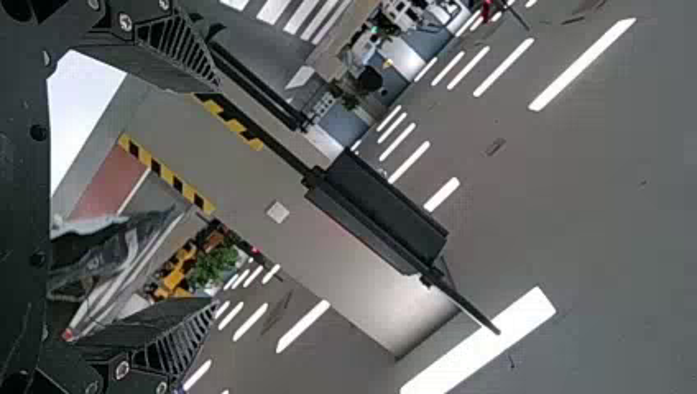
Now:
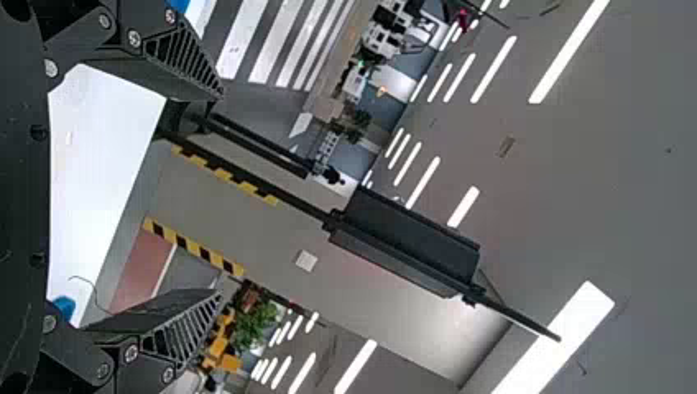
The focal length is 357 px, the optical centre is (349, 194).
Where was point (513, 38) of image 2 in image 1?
[530, 40]
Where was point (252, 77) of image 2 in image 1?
[261, 14]
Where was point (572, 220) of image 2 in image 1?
[539, 229]
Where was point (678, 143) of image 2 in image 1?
[653, 178]
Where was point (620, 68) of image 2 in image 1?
[623, 94]
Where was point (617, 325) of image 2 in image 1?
[553, 331]
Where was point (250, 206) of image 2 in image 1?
[233, 145]
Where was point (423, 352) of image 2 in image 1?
[371, 321]
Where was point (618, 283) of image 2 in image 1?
[565, 293]
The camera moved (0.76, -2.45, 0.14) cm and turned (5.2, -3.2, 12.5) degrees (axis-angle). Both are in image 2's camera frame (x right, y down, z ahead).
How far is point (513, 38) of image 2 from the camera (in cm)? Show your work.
Match in image 1: (530, 40)
Lens distortion: small
Corrected for the turn = (530, 40) rotated by (-5.2, 3.2, -12.5) degrees = (514, 37)
Disparity in x = 514 - 513 = 1 px, too small to triangulate
Depth ≈ 571.3 cm
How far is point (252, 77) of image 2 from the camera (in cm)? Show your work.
Match in image 1: (261, 14)
Lens distortion: small
Corrected for the turn = (261, 14) rotated by (-5.2, 3.2, -12.5) degrees = (253, 75)
Disparity in y = 75 - 77 = -2 px, too small to triangulate
Depth ≈ 302.7 cm
